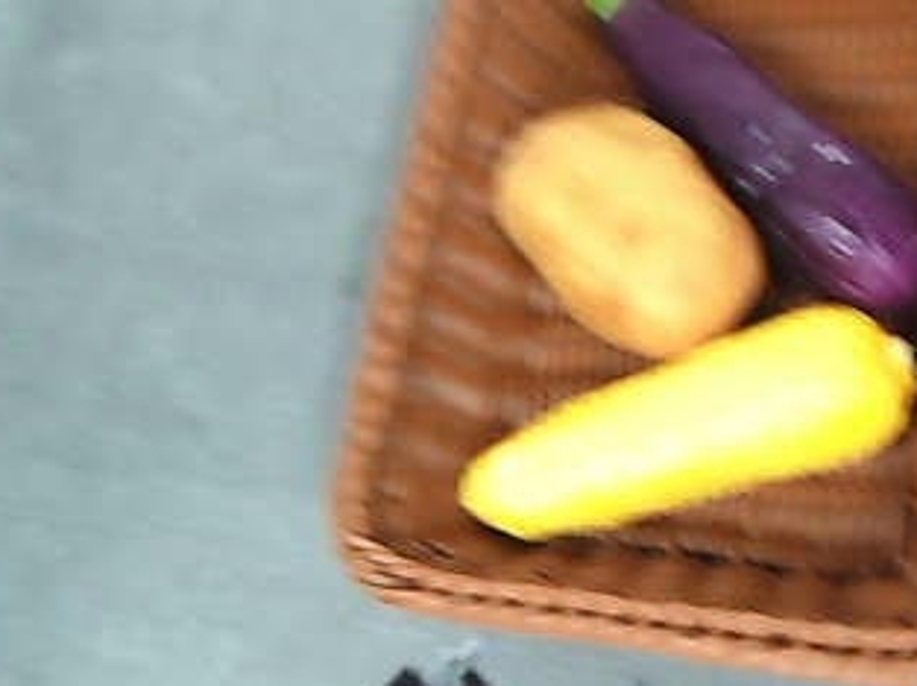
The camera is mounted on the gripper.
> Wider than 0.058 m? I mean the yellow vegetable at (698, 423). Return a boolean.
False
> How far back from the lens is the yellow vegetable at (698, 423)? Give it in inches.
Approximately 14.6 in.
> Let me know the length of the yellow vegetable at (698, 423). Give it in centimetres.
13.7 cm end to end.
